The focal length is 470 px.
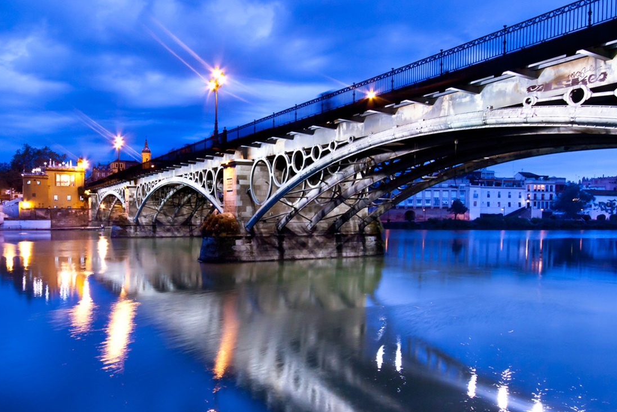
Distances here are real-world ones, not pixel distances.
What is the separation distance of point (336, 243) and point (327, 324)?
14782 mm

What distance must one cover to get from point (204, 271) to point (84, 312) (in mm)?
8507

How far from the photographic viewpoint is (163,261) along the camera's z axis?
1001 inches

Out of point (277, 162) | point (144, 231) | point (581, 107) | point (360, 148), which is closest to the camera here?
point (581, 107)

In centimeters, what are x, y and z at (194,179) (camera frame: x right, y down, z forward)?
(-776, -175, 3146)

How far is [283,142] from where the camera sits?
73.8 ft

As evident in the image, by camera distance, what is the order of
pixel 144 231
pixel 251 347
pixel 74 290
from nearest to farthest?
pixel 251 347 < pixel 74 290 < pixel 144 231

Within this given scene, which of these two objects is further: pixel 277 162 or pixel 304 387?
pixel 277 162

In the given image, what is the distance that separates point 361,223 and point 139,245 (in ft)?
64.0

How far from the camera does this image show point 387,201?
2417 cm

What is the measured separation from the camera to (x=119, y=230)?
153ft

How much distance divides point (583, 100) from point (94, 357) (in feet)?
37.7

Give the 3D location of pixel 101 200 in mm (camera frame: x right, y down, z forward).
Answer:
(-28129, -722, 62203)

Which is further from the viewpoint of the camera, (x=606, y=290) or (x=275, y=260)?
(x=275, y=260)

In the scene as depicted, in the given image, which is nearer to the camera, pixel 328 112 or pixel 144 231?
pixel 328 112

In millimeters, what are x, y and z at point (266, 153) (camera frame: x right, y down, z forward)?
(-2172, -2610, 23627)

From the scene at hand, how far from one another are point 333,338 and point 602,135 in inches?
391

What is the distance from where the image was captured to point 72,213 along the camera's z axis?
6792cm

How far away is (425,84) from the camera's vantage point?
14964mm

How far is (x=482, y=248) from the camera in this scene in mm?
38122

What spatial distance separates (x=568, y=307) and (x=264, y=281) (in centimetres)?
950

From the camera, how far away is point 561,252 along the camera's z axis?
3498cm

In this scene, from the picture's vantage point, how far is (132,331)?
32.3 feet
